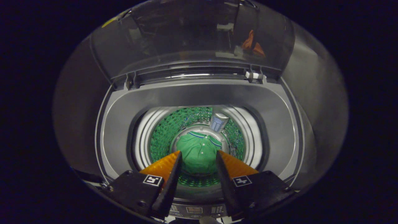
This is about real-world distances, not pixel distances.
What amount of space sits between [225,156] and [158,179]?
10.2cm

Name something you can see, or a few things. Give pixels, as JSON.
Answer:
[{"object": "washing machine", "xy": [124, 124]}, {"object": "drum", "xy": [161, 136]}, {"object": "control panel", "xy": [194, 209]}, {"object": "lid", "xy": [193, 37]}, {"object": "green polo shirt", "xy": [199, 152]}]

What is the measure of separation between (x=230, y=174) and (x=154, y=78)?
20.4cm

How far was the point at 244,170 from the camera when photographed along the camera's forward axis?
85 millimetres

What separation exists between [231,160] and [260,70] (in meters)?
0.169

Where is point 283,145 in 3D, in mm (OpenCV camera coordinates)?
(134, 60, 113)

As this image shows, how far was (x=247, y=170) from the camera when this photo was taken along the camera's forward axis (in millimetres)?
85

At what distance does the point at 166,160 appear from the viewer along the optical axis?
11.6 centimetres

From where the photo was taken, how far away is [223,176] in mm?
82

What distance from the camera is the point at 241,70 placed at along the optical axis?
15.0cm

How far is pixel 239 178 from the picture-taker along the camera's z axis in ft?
0.216

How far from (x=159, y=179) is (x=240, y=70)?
20.3 cm

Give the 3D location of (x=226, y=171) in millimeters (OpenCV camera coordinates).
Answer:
(27, 74, 91)

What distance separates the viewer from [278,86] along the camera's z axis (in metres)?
0.130

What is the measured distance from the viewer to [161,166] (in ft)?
0.326
